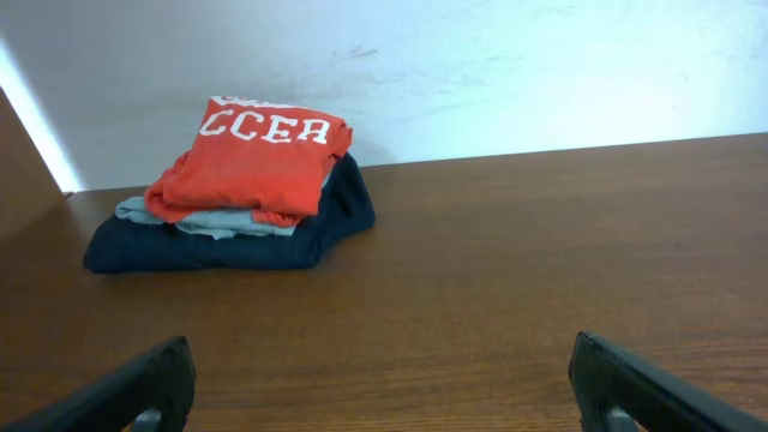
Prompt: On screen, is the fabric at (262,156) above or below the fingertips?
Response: The fabric at (262,156) appears above the fingertips in the image.

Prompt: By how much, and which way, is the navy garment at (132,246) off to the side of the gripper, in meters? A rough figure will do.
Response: Looks like 0.27m to the left.

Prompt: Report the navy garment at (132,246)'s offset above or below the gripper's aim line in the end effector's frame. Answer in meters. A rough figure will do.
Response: It's 0.14m down in the gripper's frame.

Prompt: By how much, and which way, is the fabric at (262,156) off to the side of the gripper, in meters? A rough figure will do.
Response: Looks like 0.13m to the left.

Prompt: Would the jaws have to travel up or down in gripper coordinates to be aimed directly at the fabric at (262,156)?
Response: In the gripper's frame, the vertical direction toward the fabric at (262,156) is down.

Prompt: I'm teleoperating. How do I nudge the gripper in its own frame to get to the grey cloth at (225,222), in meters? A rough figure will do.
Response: The gripper should go 0.16m to the left, 0.11m down and 0.28m forward.

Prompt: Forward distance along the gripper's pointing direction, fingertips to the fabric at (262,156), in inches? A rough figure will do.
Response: 12in.

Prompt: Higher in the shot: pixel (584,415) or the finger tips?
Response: The finger tips are higher in the shot.

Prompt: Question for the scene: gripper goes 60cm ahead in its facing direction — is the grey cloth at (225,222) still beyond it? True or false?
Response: false

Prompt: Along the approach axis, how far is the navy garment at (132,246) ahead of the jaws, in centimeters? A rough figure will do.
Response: 29cm along the approach axis.

